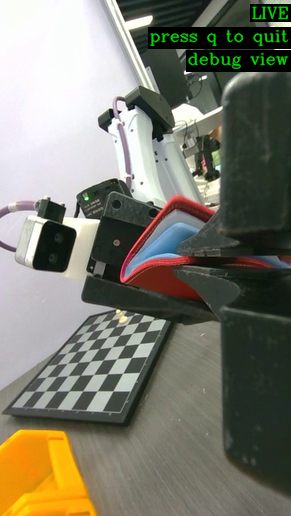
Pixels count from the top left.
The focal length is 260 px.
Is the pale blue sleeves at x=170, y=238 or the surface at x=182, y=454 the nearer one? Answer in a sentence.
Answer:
Of the pale blue sleeves at x=170, y=238 and the surface at x=182, y=454, the camera is closer to the pale blue sleeves at x=170, y=238.
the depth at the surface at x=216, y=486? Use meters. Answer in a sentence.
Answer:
The image puts the surface at x=216, y=486 at a depth of 0.252 m.
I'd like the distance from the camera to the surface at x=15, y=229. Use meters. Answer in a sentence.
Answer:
From where the picture was taken, the surface at x=15, y=229 is about 0.689 m away.
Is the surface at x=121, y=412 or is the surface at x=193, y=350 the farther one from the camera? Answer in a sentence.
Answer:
From the camera's viewpoint, the farther of the surface at x=121, y=412 and the surface at x=193, y=350 is the surface at x=193, y=350.
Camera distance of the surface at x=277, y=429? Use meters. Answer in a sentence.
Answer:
By my estimate, the surface at x=277, y=429 is 0.030 m from the camera.
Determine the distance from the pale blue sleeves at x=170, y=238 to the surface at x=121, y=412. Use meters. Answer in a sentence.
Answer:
Measured in 3D, the distance from the pale blue sleeves at x=170, y=238 to the surface at x=121, y=412 is 0.324 m.
